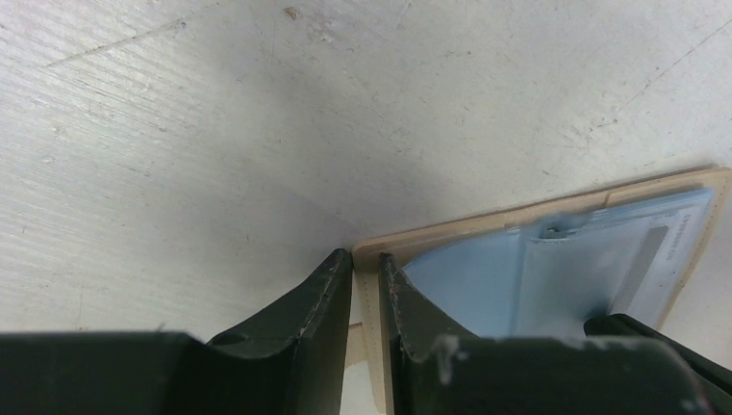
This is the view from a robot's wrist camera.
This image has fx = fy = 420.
**For this image, is the light blue card @ 568,267 less than 9 cm away from the camera?**
Nope.

**distance from camera to the spot at pixel 517,203?**
About 16 cm.

**Looking at this photo, what's the depth of the spot at pixel 476,26?**
About 12 cm.

